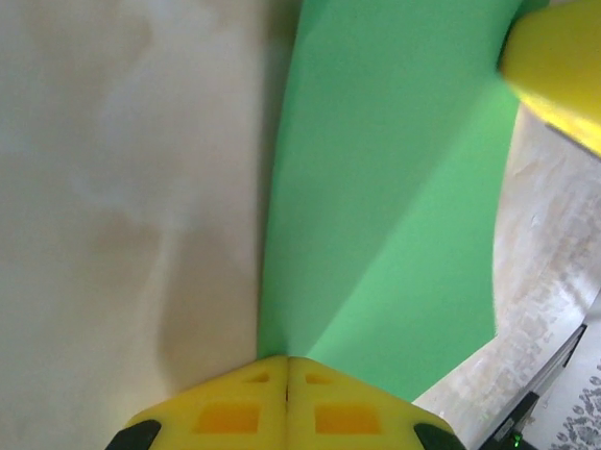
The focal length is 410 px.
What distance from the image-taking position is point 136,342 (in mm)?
62

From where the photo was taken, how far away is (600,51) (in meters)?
0.087

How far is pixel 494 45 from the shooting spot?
0.101 m

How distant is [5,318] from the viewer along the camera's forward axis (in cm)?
4.8

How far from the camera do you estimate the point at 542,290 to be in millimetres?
273

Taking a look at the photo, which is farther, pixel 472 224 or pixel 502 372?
pixel 502 372

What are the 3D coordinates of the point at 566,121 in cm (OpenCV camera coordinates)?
(6.6, -2.6, 10.4)

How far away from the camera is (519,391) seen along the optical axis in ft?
1.325

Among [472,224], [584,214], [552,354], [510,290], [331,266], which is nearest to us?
[331,266]

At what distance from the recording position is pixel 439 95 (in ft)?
0.307

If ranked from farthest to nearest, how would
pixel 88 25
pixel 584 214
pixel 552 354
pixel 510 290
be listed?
pixel 552 354 → pixel 584 214 → pixel 510 290 → pixel 88 25

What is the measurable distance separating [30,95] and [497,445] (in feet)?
1.582

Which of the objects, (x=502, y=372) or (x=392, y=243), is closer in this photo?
(x=392, y=243)

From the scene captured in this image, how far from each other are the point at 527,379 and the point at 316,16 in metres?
0.452

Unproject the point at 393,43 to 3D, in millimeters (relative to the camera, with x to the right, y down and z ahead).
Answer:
(17, -33, 76)

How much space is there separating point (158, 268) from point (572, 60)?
96 mm

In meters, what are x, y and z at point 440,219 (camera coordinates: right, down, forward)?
(0.039, -0.002, 0.116)

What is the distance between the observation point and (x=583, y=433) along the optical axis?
650 mm

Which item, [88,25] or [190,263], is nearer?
[88,25]

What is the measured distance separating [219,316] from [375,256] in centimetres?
4.3

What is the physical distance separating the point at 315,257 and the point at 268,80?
3.7 cm

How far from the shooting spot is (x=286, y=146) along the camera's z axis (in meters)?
0.068

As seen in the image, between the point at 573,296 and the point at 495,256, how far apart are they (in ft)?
0.950
